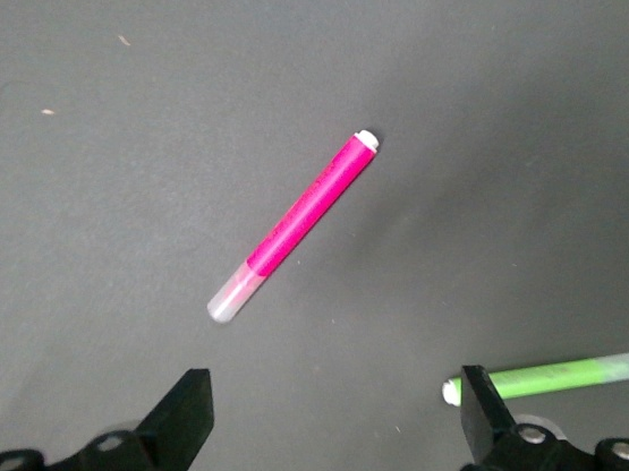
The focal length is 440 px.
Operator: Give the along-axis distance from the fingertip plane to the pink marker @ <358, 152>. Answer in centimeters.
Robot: 8.3
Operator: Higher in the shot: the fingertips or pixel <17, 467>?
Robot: The fingertips
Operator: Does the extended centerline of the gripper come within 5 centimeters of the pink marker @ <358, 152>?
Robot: No
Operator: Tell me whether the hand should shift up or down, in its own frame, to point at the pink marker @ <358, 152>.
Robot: up
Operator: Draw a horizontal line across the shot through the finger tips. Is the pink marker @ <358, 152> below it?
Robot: No
